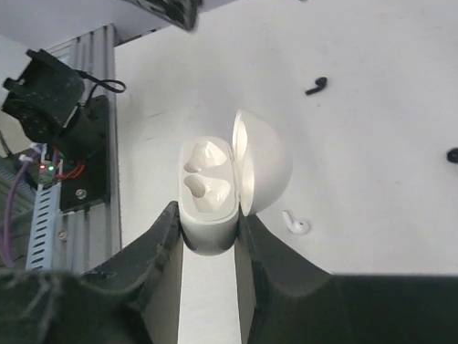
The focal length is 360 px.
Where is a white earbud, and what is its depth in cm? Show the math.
Location: (298, 226)
Endpoints: (284, 218), (307, 231)
Apparent size = sqrt((307 - 284)^2 + (231 - 218)^2) = 26 px
Real size: about 2.6 cm
Depth = focal length * real size / apparent size = 360 * 2.6 / 26 = 36.0 cm
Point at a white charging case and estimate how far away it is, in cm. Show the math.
Location: (223, 178)
Endpoints: (180, 222), (272, 129)
Apparent size = sqrt((272 - 180)^2 + (222 - 129)^2) = 131 px
Real size: about 4.6 cm
Depth = focal length * real size / apparent size = 360 * 4.6 / 131 = 12.6 cm
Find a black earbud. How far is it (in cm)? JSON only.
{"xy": [456, 155], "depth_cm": 34.8}
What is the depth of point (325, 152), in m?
0.40
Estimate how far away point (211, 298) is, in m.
0.35
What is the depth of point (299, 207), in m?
0.37
